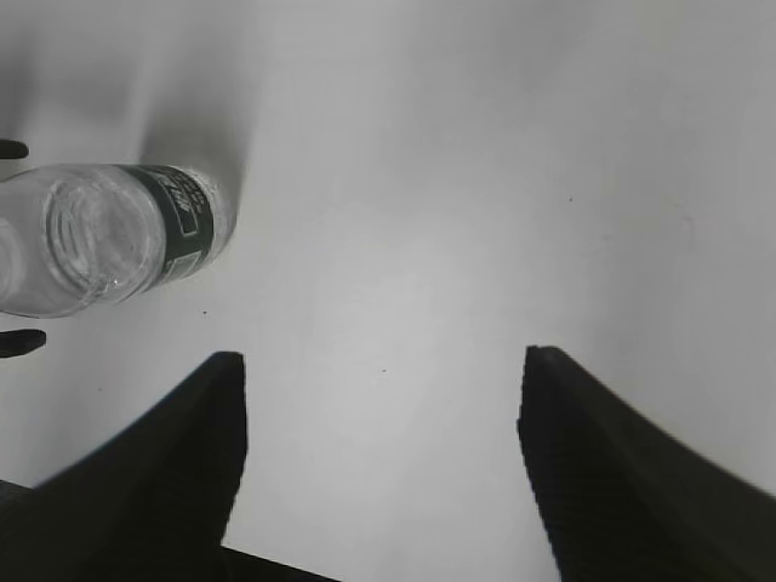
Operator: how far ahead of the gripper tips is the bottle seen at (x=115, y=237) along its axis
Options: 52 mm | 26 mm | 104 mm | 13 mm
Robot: 104 mm
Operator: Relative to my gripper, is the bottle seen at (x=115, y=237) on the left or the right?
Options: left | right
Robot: left
